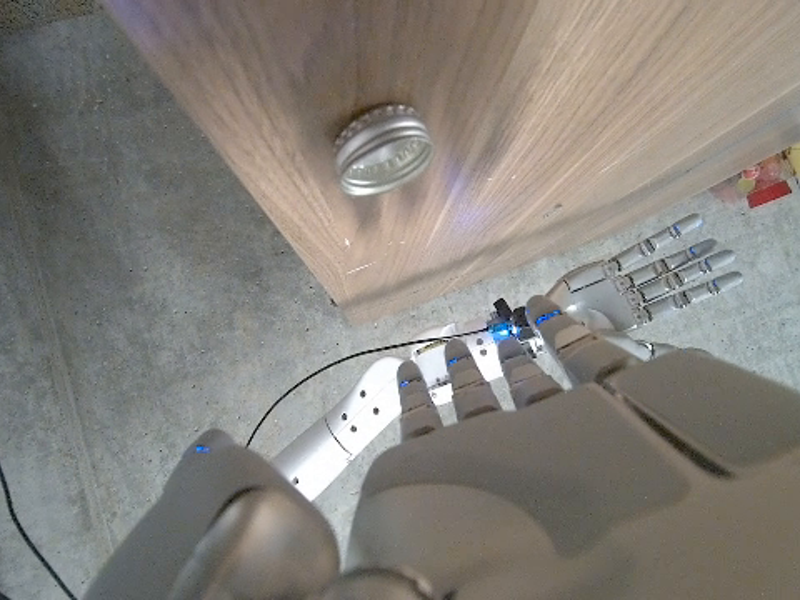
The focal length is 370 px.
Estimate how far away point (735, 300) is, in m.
0.901
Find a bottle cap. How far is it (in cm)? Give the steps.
Location: (382, 150)
Opposite edges: (337, 167), (427, 131)
Apparent span = sqrt((427 - 337)^2 + (167 - 131)^2) = 97 px
True span: about 3.4 cm
Depth = focal length * true span / apparent span = 370 * 3.4 / 97 = 13.0 cm
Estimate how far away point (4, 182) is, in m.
0.849
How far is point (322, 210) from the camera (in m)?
0.199
